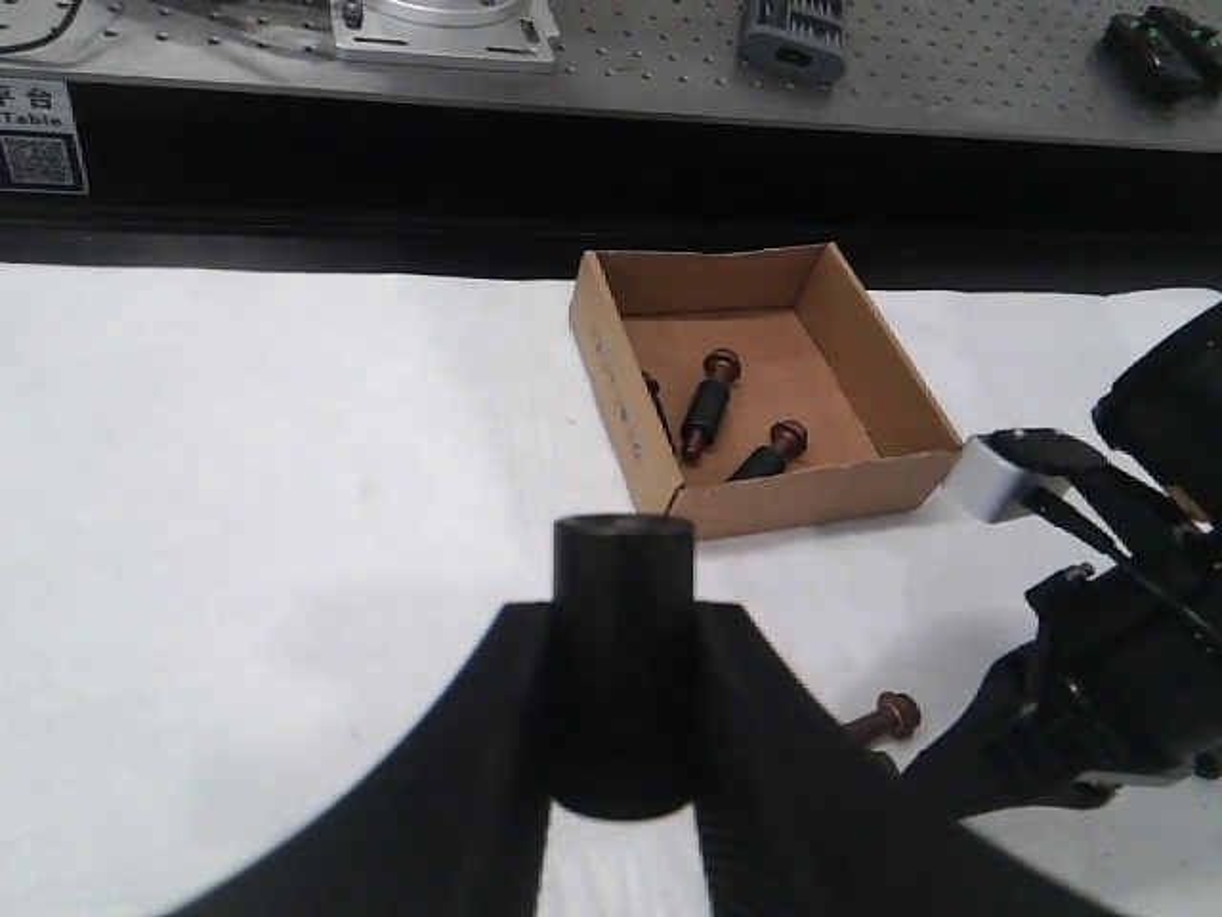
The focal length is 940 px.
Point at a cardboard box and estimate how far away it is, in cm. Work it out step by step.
Pixel: (821, 491)
Edge pixels: (596, 403), (912, 359)
Apparent size = sqrt((912 - 596)**2 + (403 - 359)**2) = 319 px
Physical size ~ 15.8 cm
Distance = focal length * physical size / apparent size = 940 * 15.8 / 319 = 46.6 cm
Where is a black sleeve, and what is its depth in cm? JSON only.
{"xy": [707, 409], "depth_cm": 46.5}
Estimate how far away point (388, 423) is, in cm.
43.8
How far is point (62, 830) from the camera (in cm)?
30.7
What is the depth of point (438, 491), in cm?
42.0
